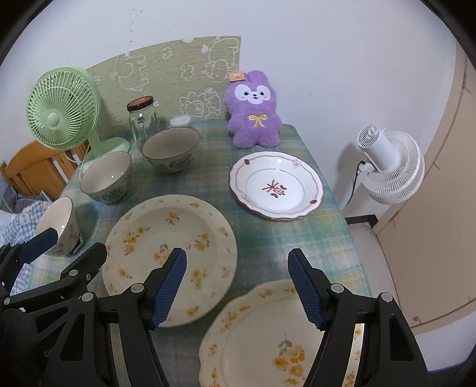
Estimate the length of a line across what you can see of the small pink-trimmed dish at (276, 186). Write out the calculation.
True size ≈ 17.5 cm
Edge pixels: (229, 173), (322, 197)
Size in pixels = √((322 − 229)² + (197 − 173)²) = 96 px
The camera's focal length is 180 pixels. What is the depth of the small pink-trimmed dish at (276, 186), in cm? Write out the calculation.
Distance = focal length × true size ÷ size in pixels = 180 × 17.5 ÷ 96 = 32.8 cm
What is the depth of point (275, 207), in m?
0.321
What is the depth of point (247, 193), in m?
0.338
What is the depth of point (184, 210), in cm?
28.5
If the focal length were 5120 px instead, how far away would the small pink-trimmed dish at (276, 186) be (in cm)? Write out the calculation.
Distance = focal length × true size ÷ size in pixels = 5120 × 17.5 ÷ 96 = 933.3 cm
